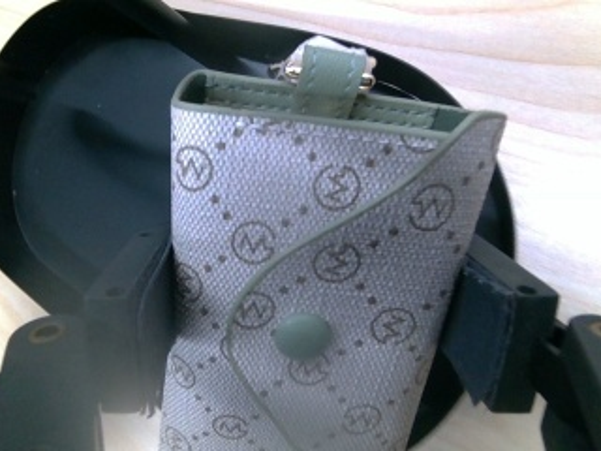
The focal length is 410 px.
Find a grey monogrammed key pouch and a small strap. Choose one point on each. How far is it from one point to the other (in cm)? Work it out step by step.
Grey monogrammed key pouch: pixel (331, 185), depth: about 6.7 cm
Small strap: pixel (333, 89), depth: about 6.7 cm
Gap across the image: about 1.6 cm
Depth gap = 6.7 - 6.7 = 0.0 cm
Straight-line distance = sqrt(gap across the image^2 + depth gap^2) = sqrt(1.6^2 + 0.0^2) = 1.6 cm
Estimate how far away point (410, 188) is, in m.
0.065
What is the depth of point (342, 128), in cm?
6.3
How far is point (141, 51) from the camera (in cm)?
22.4
